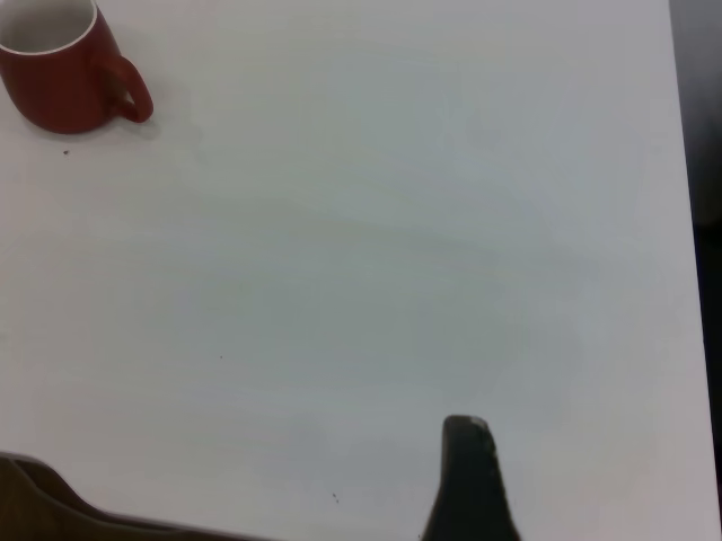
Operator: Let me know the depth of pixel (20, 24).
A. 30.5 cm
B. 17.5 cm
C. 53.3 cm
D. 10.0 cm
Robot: C. 53.3 cm
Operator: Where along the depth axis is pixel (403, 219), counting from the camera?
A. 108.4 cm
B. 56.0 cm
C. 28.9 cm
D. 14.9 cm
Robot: B. 56.0 cm
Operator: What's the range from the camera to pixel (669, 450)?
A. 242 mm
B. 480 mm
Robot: B. 480 mm
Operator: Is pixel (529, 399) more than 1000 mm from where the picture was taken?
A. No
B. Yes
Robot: A. No
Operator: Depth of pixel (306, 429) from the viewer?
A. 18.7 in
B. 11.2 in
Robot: A. 18.7 in
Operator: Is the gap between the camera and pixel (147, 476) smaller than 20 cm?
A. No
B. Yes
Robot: A. No
